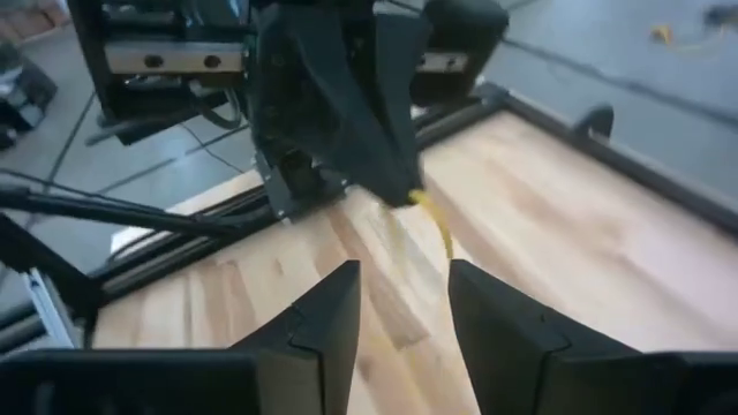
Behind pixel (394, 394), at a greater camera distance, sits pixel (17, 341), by 17.2 cm.
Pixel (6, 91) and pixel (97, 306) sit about 502.5 cm from each other.
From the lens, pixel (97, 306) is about 55.2 cm away.
